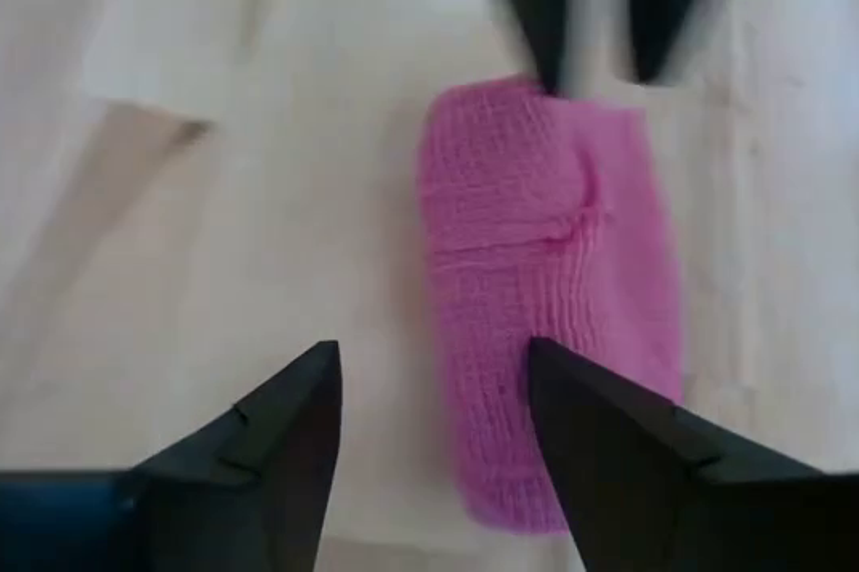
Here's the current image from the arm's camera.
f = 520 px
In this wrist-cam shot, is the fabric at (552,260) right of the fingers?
yep
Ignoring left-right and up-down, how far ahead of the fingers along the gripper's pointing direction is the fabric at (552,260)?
1.7 cm from the fingertips.
